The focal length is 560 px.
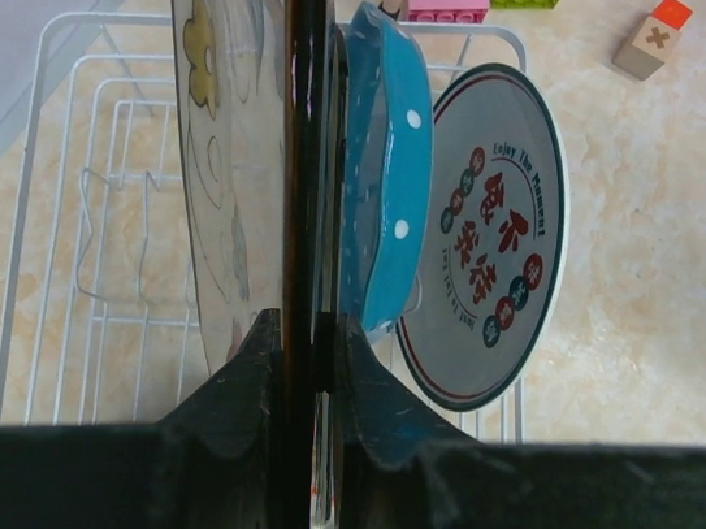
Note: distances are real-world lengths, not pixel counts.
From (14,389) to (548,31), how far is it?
1.704 feet

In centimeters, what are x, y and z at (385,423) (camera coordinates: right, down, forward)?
(0.4, 2.3, 8.1)

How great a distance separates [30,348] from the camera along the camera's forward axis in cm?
41.8

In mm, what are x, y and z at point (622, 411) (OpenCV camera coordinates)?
(200, 109, 435)

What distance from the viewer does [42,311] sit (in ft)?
1.213

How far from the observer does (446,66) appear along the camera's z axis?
1.494ft

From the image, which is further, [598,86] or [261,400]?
[598,86]

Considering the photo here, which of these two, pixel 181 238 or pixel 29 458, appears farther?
pixel 181 238

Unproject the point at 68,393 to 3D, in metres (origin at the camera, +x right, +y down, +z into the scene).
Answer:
(-0.219, 0.099, 0.416)

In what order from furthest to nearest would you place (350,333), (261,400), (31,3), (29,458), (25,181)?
(31,3)
(25,181)
(350,333)
(261,400)
(29,458)

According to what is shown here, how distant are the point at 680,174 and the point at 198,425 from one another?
491mm

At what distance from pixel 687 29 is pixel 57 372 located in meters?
0.585

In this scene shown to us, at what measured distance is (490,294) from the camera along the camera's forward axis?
0.302 m

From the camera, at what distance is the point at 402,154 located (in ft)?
0.787

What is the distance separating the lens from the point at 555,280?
247 millimetres

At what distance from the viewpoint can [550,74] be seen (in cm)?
47.5

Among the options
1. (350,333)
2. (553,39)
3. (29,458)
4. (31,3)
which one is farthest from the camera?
(553,39)

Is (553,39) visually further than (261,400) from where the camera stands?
Yes

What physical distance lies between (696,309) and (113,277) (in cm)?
45.3

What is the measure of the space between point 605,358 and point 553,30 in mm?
272

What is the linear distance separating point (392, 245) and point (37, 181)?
1.124ft

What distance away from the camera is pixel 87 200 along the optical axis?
1.442 ft

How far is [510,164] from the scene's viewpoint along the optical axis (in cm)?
29.0
